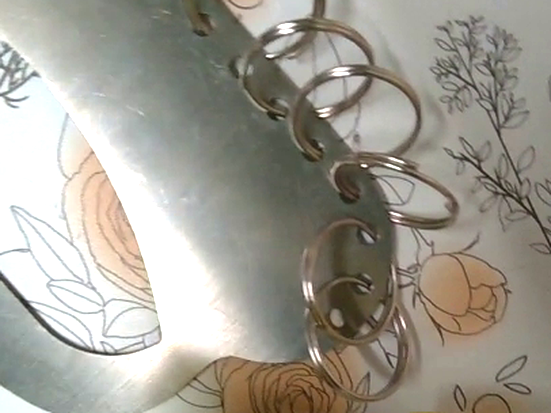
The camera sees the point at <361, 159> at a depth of 101 millimeters.
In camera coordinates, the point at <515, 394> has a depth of 102 millimeters.
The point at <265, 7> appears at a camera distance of 101 millimeters.
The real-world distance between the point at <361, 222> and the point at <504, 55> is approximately 42 millimeters.
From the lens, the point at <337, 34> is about 101 millimeters away.
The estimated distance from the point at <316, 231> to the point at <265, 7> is 43 millimeters.
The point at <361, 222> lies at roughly 101 millimeters from the camera.
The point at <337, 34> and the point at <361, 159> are 24 millimeters apart.
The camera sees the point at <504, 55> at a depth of 100 millimeters.
